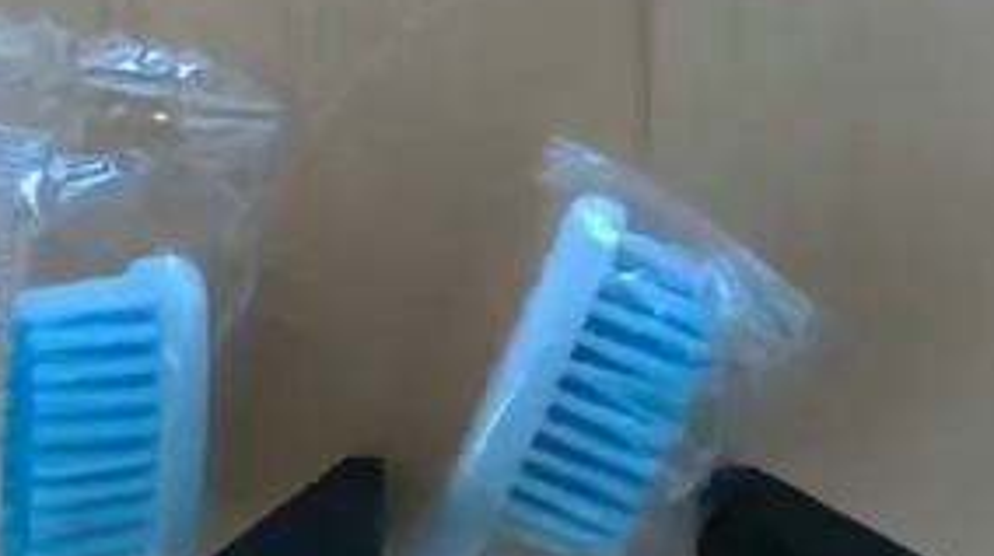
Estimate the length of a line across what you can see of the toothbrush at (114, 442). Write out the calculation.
Actual size ≈ 1.7 cm
Edges: (5, 437), (205, 447)
Size in pixels = √((205 - 5)² + (447 - 437)²) = 200 px
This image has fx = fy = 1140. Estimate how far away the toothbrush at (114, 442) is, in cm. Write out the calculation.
Depth = focal length × actual size / size in pixels = 1140 × 1.7 / 200 = 9.7 cm
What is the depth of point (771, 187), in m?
0.096
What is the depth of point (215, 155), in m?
0.098
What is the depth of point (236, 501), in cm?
10.7
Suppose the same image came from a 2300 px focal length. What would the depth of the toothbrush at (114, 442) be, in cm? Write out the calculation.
Depth = focal length × actual size / size in pixels = 2300 × 1.7 / 200 = 19.6 cm
